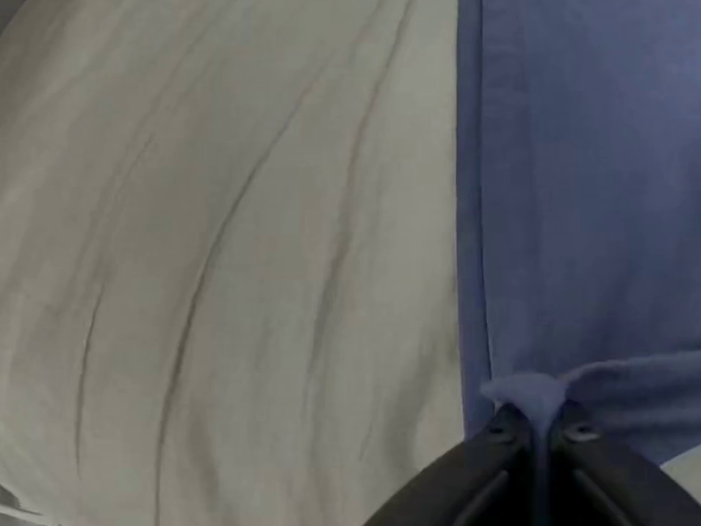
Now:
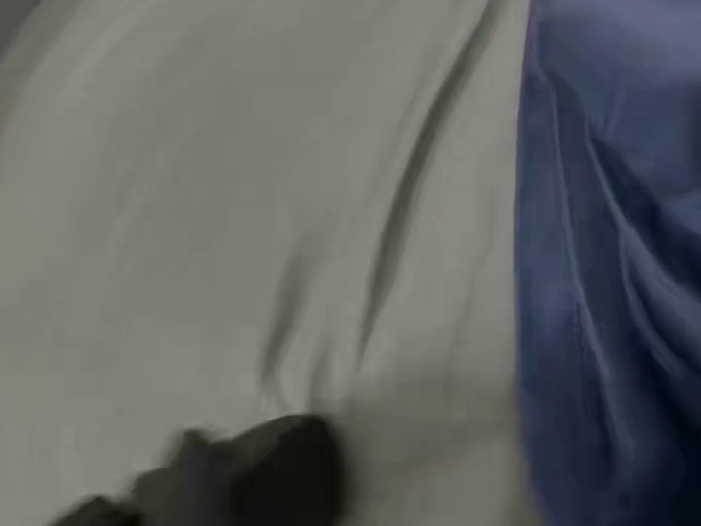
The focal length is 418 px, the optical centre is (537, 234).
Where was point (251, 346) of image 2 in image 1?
[357, 26]
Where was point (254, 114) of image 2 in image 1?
out of view
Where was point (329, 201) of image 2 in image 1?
out of view
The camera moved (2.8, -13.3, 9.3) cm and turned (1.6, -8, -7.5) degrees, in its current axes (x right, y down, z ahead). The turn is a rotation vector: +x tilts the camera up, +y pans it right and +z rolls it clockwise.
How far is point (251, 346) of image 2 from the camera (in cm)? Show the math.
Same point in image 1: (357, 26)
Lens distortion: too large to triangulate
Estimated depth ~ 9.1 cm
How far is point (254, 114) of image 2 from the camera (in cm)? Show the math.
Same point in image 1: out of view, so can't triangulate
Estimated depth ~ 11.7 cm
